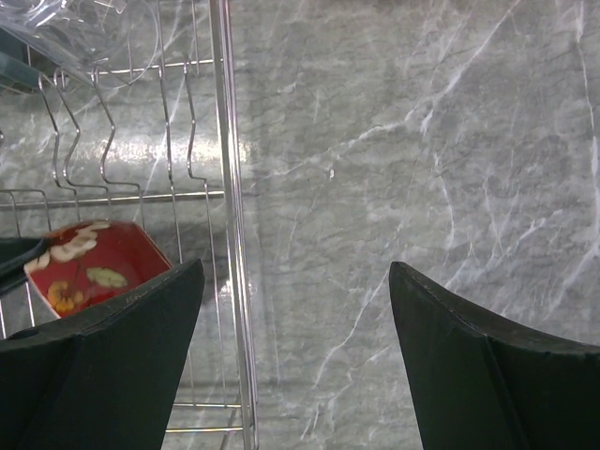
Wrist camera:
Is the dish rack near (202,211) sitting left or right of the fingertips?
For the dish rack near (202,211), it's left.

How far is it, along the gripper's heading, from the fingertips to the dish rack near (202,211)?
Approx. 145 millimeters.

